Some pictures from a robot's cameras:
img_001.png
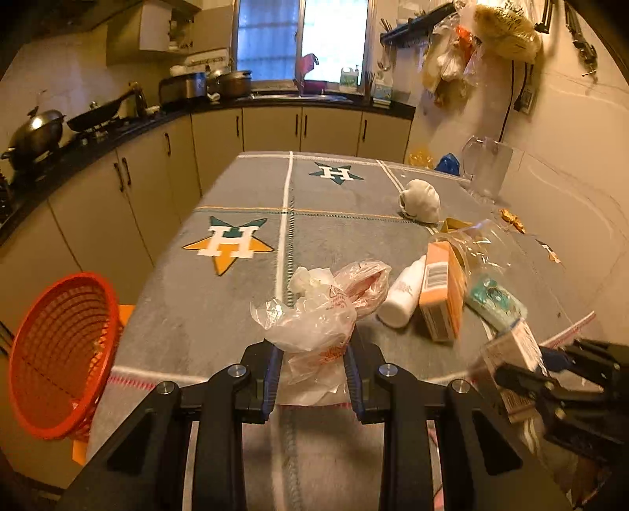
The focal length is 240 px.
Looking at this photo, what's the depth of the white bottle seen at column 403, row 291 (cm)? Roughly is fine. 19 centimetres
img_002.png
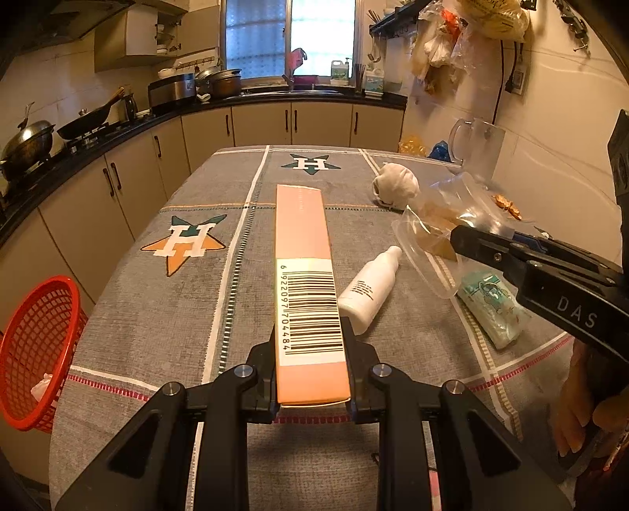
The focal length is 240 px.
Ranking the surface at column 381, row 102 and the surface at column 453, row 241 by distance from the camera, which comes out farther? the surface at column 381, row 102
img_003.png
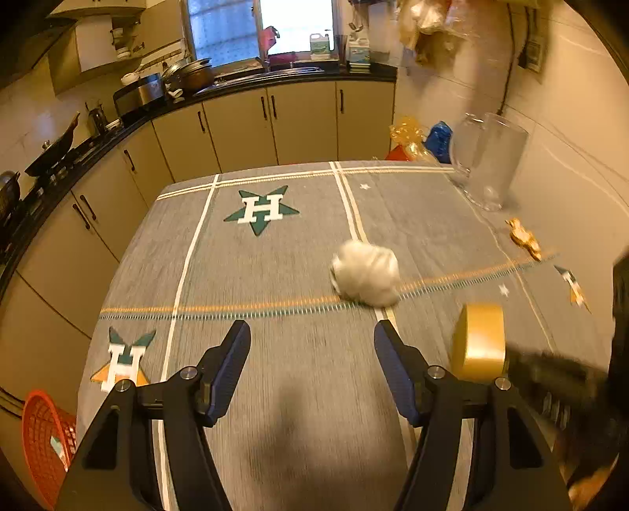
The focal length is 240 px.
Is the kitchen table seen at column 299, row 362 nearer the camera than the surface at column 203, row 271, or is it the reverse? the kitchen table seen at column 299, row 362
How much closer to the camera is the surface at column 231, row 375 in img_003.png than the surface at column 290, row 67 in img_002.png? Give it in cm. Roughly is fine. 121 centimetres
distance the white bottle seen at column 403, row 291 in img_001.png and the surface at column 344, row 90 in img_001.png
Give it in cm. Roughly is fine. 199 centimetres
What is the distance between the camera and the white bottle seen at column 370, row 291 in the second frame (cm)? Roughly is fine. 16 centimetres
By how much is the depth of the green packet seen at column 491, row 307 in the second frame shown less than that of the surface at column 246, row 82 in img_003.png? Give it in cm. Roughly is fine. 85 centimetres
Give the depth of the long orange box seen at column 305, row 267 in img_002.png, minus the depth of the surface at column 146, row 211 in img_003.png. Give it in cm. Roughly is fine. -98 centimetres
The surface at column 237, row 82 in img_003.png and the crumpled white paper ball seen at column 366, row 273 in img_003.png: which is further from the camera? the surface at column 237, row 82 in img_003.png
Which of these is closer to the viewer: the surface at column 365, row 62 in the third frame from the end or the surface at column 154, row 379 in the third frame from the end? the surface at column 154, row 379 in the third frame from the end
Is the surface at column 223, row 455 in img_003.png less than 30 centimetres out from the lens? yes
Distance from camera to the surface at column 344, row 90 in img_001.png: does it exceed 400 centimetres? no
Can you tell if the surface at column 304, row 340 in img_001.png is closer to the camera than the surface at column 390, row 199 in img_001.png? yes
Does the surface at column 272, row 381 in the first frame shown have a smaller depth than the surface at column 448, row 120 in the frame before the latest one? yes
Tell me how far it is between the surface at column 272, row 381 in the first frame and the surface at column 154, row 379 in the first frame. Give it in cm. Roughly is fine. 12 centimetres
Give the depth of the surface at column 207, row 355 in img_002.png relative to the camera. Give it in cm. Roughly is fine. 15 centimetres
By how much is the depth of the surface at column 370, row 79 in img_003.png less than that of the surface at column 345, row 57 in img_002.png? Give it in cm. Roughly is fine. 41 centimetres
